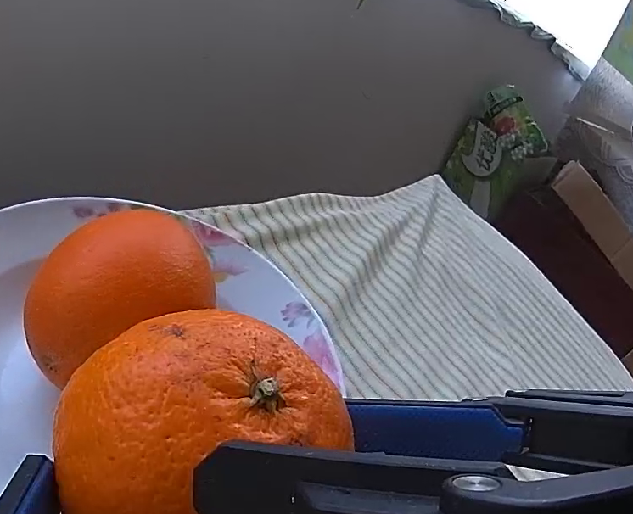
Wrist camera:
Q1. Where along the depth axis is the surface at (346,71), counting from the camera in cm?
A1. 59.3 centimetres

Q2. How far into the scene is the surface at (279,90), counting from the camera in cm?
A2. 54.9 centimetres

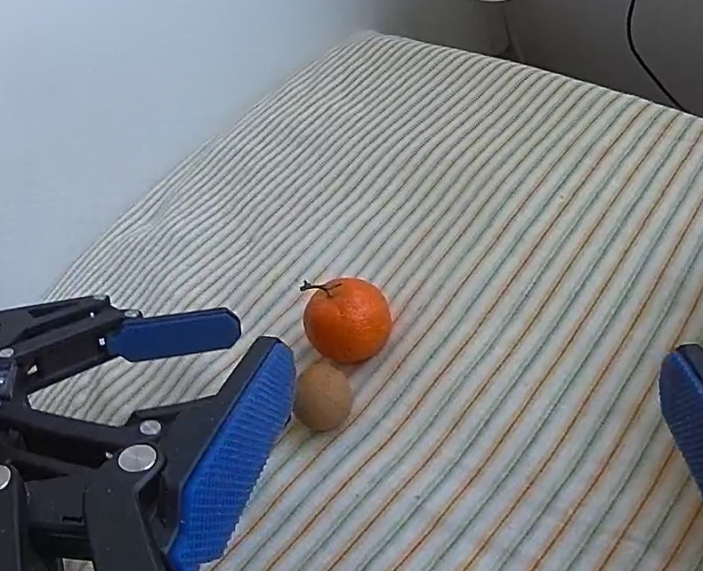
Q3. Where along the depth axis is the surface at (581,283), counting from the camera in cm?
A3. 21.6 centimetres

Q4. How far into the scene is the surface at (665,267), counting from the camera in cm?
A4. 20.2 centimetres

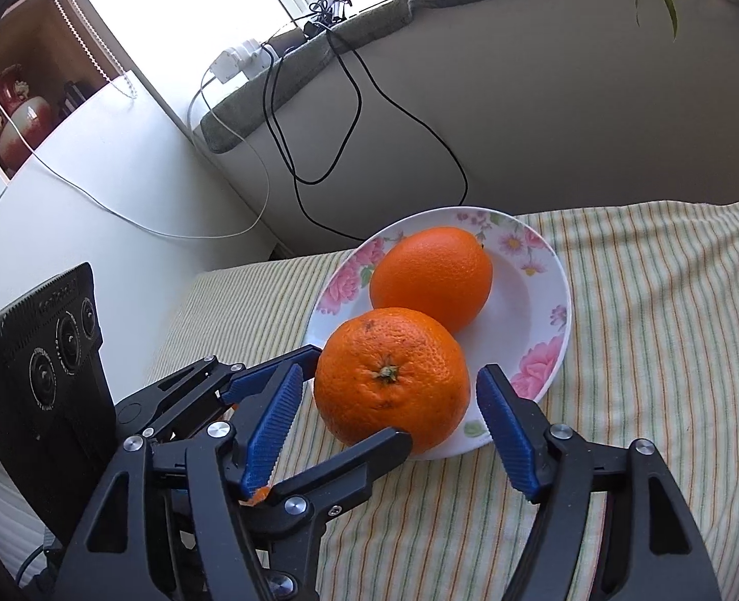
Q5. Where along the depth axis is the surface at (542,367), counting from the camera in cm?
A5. 13.8 centimetres

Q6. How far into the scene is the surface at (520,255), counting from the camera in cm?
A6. 18.6 centimetres

